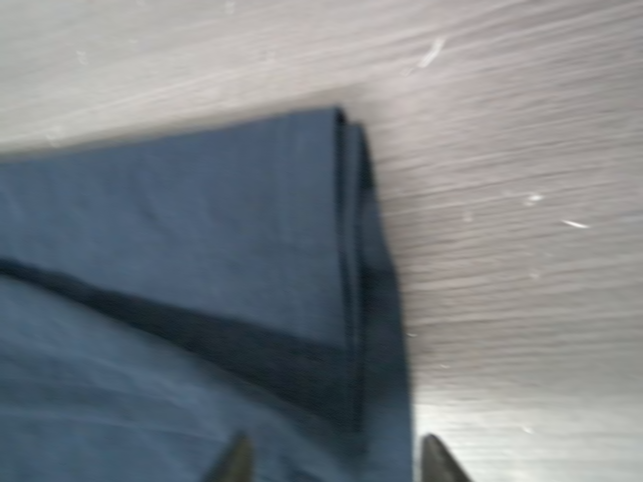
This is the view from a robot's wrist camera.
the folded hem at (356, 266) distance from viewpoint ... 14.4 centimeters
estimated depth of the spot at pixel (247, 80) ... 16.8 centimeters
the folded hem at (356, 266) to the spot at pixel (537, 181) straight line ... 8.0 centimeters
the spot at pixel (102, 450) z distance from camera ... 16.4 centimeters
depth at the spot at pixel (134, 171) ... 17.6 centimeters
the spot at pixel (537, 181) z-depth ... 13.0 centimeters
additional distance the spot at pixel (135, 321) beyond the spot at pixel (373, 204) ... 2.2 centimeters
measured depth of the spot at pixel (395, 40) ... 15.0 centimeters
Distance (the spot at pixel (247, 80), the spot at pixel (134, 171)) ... 7.1 centimeters
